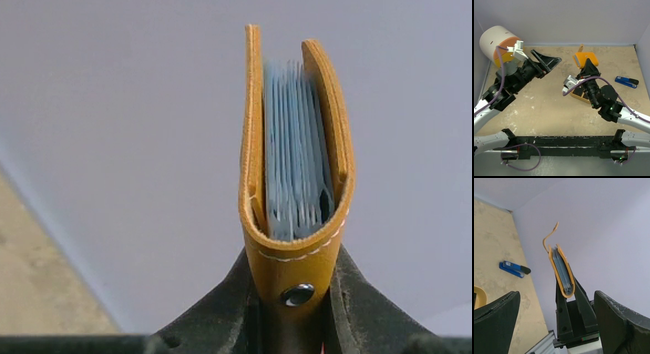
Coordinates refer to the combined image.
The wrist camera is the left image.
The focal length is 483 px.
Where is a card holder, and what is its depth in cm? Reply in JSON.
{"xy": [295, 163], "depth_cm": 10.1}
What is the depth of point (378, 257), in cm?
75.1
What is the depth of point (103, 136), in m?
0.634
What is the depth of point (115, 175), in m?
0.659
